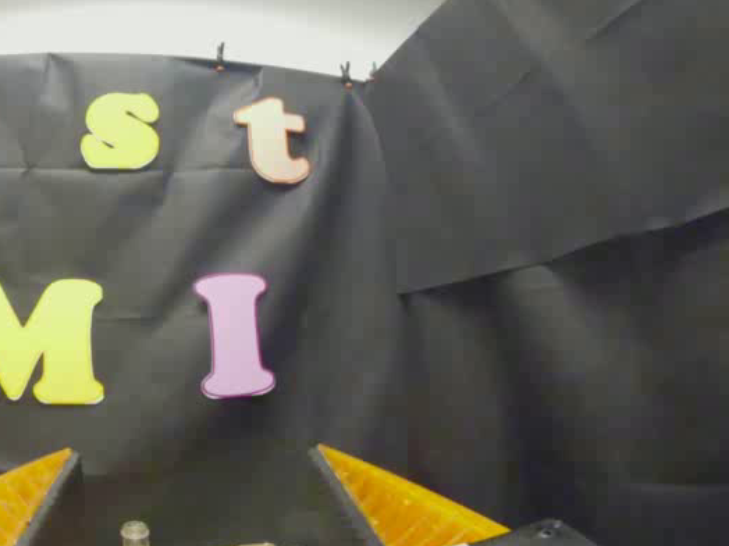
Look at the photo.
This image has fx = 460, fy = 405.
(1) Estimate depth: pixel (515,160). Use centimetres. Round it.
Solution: 90 centimetres or so.
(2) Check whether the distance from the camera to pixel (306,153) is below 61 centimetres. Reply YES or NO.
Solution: NO.
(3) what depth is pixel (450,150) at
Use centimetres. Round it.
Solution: 106 centimetres.
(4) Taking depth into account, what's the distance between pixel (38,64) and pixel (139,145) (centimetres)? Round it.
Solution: Close to 42 centimetres.
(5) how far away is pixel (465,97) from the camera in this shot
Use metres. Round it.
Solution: Around 1.01 metres.
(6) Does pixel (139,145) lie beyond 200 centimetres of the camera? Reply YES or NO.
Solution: NO.
